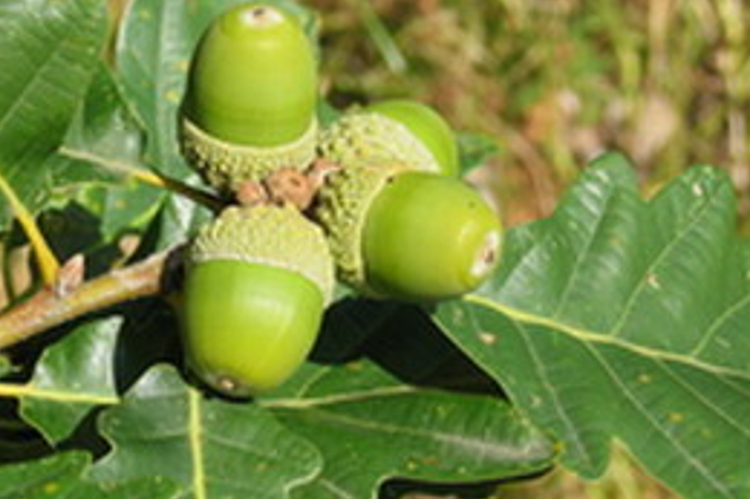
Query: Could you tell me whether the green acorn at column 255, row 298 would fit into a gap 4 cm wide? (Y/N)
Result: Y
Query: Could you tell me whether the cluster of acorns at column 310, row 203 would fit into a gap 3 cm wide? (Y/N)
Result: N
Query: How much distance separates the camera from the cluster of acorns at column 310, row 203? Answer in cm. No need to be exact. Leave out the unit.
Result: 31
